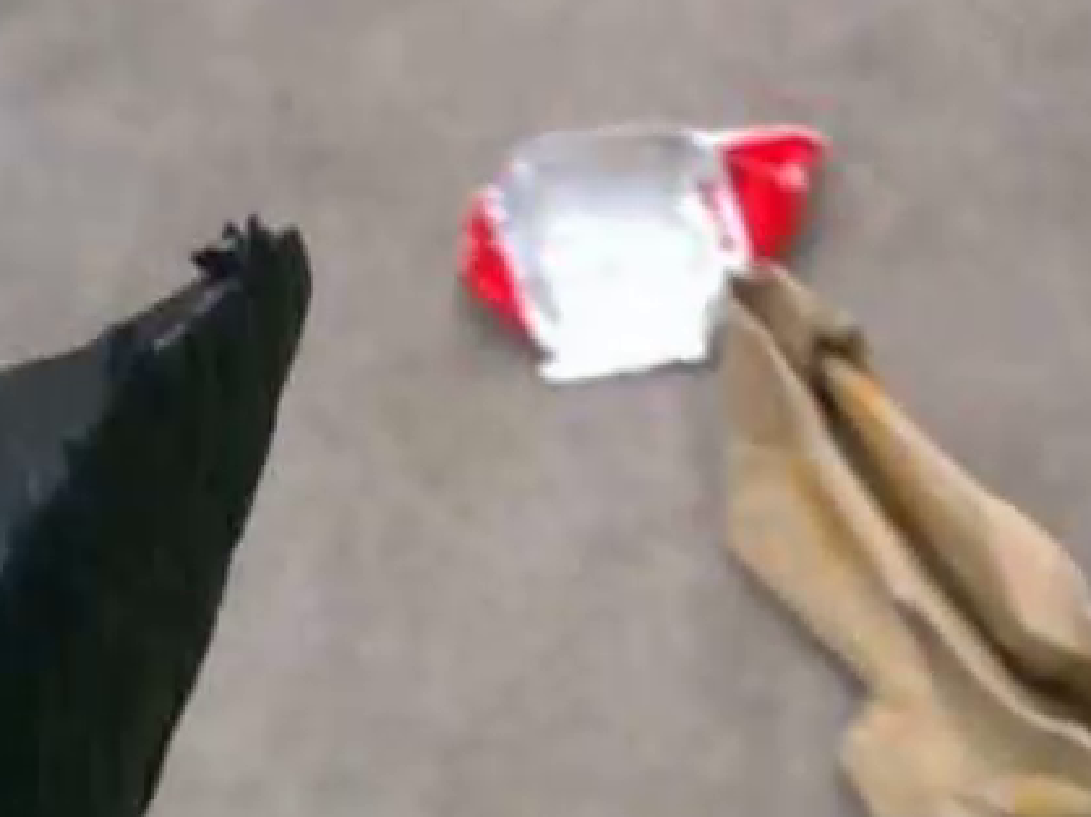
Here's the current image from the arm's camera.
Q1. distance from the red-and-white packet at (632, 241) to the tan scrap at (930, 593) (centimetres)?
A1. About 18.8 centimetres.

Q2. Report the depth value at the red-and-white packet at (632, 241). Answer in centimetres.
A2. About 52.2 centimetres.

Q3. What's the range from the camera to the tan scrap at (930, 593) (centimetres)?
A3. About 38.7 centimetres.

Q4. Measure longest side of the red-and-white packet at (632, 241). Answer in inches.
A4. About 5.5 inches.

